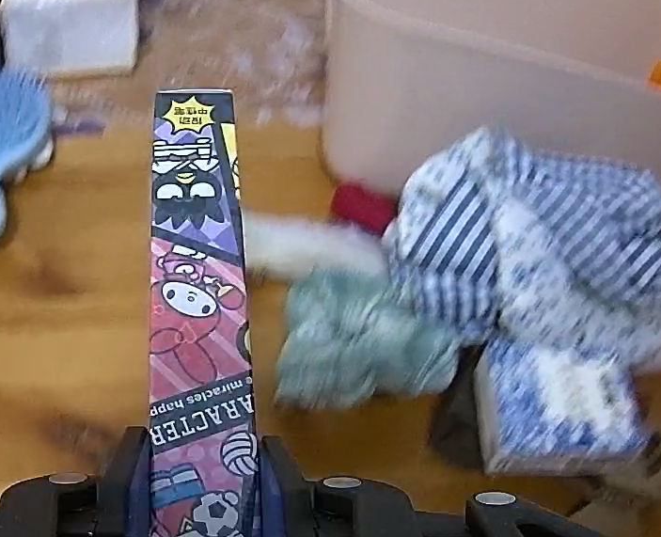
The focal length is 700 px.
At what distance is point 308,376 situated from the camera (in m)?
0.248

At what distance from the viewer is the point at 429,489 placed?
10.42 inches

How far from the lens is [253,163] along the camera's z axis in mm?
383

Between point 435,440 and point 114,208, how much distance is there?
19.3 cm

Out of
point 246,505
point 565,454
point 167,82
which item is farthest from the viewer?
point 167,82

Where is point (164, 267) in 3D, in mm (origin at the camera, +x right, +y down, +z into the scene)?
(-34, 0, 142)

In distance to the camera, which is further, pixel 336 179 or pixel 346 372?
pixel 336 179

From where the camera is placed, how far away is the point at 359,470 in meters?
0.266

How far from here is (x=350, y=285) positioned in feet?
0.972

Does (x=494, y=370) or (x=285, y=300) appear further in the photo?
(x=285, y=300)

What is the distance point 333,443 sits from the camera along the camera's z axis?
273 mm

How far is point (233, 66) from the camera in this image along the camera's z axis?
0.444 metres

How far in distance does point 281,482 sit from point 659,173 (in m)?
0.294

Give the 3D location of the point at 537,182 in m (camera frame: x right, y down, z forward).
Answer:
(0.085, -0.035, 0.281)

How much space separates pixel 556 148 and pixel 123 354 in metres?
0.218

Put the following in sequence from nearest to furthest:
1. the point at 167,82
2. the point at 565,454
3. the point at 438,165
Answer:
1. the point at 565,454
2. the point at 438,165
3. the point at 167,82

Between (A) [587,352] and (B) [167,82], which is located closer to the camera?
(A) [587,352]

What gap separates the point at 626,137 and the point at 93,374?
0.264 metres

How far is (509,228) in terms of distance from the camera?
10.43 inches

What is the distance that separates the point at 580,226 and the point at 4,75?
0.306 metres

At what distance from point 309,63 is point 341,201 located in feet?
0.497

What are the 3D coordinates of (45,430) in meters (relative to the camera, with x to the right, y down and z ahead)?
(-0.108, 0.062, 0.251)

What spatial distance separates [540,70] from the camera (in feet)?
0.955
